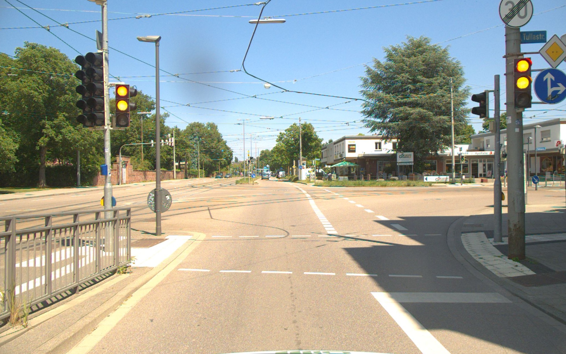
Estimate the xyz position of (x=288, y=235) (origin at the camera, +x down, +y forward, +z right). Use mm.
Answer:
(1464, 11849, 25)

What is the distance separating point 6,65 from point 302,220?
4693 centimetres

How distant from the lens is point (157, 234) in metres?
11.7

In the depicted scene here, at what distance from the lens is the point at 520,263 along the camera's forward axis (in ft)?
25.9

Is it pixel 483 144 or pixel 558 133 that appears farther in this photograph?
pixel 483 144

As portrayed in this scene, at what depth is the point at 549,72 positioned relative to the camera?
26.7 ft

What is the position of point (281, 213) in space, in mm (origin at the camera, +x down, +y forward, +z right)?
(1437, 18370, -227)

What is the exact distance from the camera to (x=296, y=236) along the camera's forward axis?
1164 centimetres

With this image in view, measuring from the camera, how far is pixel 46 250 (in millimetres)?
5017

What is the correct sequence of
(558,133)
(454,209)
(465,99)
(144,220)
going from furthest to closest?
(465,99) > (558,133) > (454,209) > (144,220)

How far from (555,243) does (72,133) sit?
47009 mm

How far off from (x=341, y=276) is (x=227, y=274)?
176 centimetres

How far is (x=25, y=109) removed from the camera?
4612 cm

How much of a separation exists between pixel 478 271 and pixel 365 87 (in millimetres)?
59725

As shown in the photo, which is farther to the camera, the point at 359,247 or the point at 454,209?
the point at 454,209

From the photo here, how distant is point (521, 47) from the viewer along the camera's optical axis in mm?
8299

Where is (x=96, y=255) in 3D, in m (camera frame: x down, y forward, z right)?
(1.04, 6.37, -2.56)

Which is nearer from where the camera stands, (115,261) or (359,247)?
(115,261)

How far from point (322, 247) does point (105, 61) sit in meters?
5.60

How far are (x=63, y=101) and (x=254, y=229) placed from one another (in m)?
42.0

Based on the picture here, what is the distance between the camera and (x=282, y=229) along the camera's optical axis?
1319 cm

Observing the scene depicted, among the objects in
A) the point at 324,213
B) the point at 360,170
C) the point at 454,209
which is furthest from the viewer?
the point at 360,170

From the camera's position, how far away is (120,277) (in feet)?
22.3
